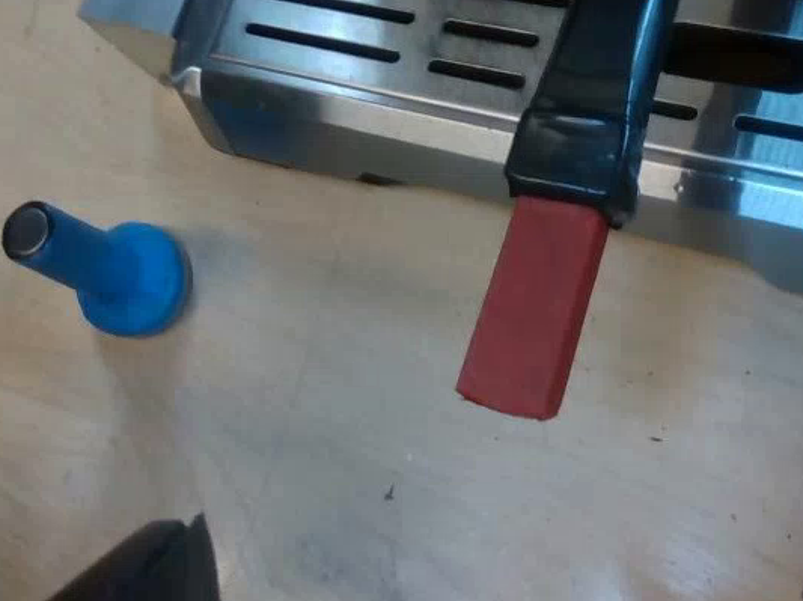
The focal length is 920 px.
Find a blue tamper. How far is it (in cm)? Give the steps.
Position in the image: (119, 270)
Opposite edges: (5, 253), (191, 291)
Span in pixels = √((191 - 5)² + (291 - 253)²) = 190 px
Real span ≈ 7.5 cm
Depth = focal length · real span / span in pixels = 920 · 7.5 / 190 = 36.3 cm
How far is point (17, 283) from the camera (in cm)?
43.2
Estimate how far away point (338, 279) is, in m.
0.386
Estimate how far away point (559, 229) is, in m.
0.197
